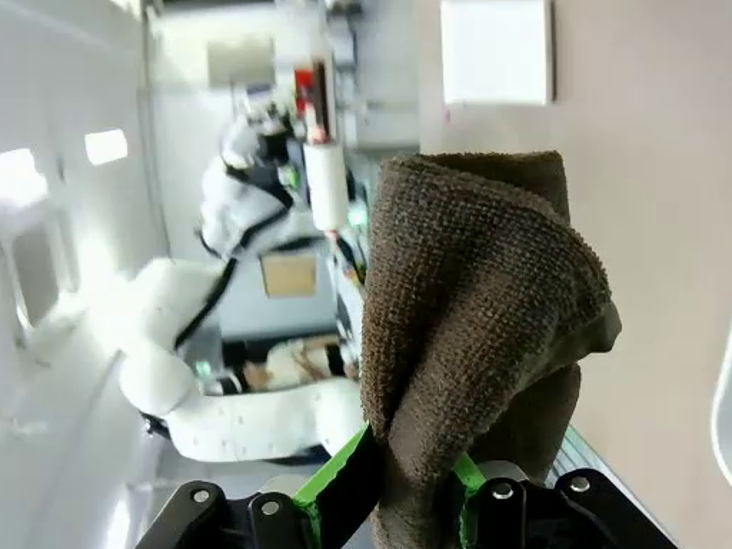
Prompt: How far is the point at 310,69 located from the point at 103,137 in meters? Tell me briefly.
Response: Approximately 2.6 meters.

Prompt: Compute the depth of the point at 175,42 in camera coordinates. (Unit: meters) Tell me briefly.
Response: Maybe 5.1 meters.

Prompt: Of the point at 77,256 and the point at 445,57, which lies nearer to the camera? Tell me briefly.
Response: Closer: the point at 445,57

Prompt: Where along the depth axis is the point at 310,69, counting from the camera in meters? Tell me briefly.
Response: Its depth is about 2.2 meters.

